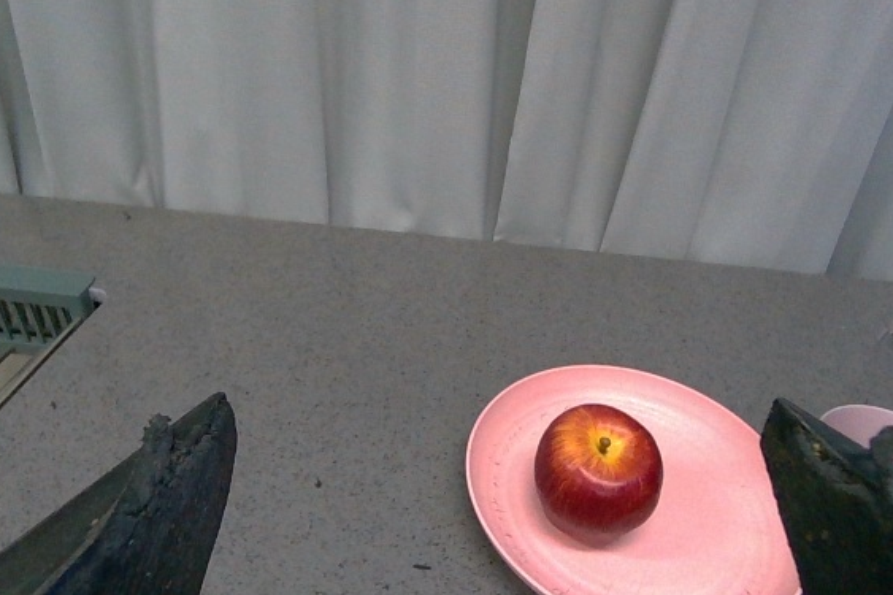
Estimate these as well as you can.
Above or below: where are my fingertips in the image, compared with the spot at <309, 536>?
above
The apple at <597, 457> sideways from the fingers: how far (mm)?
87 millimetres right
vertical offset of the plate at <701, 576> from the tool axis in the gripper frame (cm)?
27.7 centimetres down
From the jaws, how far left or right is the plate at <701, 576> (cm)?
15.6 centimetres right
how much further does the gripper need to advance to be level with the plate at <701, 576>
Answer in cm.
~17.4 centimetres
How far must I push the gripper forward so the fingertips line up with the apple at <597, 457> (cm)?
~20.4 centimetres
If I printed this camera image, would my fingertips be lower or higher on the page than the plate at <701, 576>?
higher
